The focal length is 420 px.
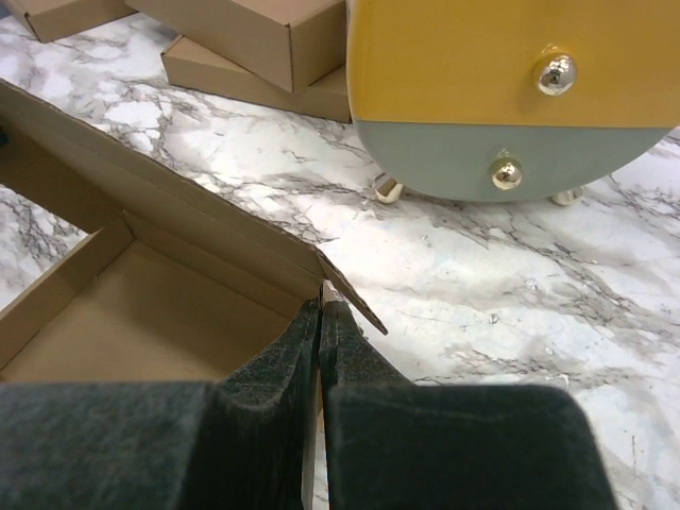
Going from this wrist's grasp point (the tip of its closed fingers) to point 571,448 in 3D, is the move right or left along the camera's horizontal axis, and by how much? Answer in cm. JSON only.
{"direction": "right", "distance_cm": 2.4}

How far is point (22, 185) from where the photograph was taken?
0.219m

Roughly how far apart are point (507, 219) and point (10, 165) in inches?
13.26

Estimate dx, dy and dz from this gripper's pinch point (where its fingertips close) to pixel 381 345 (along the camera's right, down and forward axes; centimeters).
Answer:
(3.4, 4.2, 13.3)

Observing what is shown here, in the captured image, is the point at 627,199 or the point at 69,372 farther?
the point at 627,199

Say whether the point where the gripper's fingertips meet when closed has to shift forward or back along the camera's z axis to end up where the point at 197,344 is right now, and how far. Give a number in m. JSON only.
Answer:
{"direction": "forward", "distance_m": 0.126}

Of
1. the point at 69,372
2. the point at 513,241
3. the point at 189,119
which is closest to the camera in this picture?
the point at 69,372

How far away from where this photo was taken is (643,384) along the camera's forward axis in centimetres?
27.2

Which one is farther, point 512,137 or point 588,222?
point 588,222

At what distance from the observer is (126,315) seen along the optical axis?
281 mm

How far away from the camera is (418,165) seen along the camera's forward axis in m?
0.299

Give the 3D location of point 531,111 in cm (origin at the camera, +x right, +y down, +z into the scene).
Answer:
(11.8, -9.0, 25.7)

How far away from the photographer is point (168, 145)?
0.387 m

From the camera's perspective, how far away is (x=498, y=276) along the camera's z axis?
12.44 inches

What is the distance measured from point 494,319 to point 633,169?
0.228 m

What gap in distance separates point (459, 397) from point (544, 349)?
287 mm

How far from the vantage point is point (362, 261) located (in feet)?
1.051

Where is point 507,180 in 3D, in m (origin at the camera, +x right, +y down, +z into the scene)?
(0.115, -0.054, 0.291)

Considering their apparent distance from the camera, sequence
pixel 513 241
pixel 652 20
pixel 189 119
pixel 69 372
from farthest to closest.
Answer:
pixel 189 119
pixel 513 241
pixel 69 372
pixel 652 20

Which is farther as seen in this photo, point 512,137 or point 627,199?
point 627,199

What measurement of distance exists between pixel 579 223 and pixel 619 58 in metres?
0.150

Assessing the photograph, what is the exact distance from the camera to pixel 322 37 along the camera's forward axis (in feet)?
1.195

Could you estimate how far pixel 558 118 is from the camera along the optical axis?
0.859 feet

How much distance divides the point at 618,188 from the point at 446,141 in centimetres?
20.2

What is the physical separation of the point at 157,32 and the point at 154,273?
354 millimetres

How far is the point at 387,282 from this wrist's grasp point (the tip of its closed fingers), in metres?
0.166

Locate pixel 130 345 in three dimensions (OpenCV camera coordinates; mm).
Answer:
(-138, 58, 271)
